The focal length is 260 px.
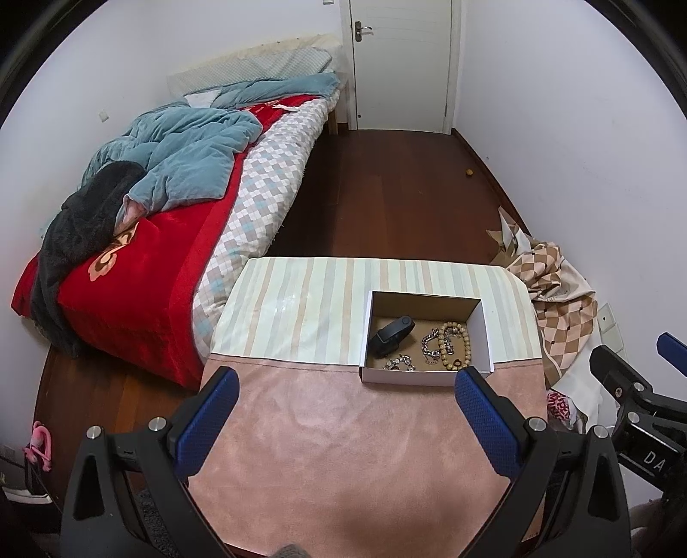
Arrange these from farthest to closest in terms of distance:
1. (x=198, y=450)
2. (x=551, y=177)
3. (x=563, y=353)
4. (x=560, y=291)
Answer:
(x=551, y=177) → (x=560, y=291) → (x=563, y=353) → (x=198, y=450)

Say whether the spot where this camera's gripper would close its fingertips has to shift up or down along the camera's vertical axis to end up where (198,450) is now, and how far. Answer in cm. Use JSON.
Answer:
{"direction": "down", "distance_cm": 1.9}

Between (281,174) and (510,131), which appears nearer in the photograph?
(281,174)

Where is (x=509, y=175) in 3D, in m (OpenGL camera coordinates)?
(0.953, 0.675, -1.216)

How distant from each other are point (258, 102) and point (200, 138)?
92.2 centimetres

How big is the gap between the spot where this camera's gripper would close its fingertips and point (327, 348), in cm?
29.0

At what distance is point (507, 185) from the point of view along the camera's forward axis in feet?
4.142

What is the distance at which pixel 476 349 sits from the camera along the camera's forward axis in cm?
36.4

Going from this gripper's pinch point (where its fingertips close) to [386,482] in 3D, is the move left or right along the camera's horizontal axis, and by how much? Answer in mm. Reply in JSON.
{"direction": "right", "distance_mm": 56}

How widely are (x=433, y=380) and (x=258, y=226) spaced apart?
50.9cm

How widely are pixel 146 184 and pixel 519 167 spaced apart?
167.2 cm

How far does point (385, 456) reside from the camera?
1.021ft

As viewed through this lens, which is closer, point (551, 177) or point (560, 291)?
point (560, 291)

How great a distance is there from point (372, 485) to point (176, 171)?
2.838 feet

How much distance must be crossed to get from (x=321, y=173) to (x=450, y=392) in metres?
1.567

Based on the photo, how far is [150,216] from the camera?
613mm

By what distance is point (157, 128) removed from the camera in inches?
28.19

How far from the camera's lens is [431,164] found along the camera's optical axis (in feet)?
5.350

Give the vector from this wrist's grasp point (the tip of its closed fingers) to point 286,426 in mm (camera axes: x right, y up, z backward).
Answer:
(-87, -163, -212)

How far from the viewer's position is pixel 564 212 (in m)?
0.783

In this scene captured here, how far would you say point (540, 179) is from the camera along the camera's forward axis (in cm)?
92.0

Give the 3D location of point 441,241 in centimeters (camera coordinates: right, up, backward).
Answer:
(45.3, 23.5, -117.5)

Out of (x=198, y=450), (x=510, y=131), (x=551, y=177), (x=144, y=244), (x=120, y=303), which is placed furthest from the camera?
(x=510, y=131)

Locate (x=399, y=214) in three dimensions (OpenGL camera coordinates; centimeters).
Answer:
(27.3, 39.3, -129.7)

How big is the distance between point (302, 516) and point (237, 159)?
900mm

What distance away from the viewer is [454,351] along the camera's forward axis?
0.395 meters

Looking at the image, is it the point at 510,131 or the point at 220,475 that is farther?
the point at 510,131
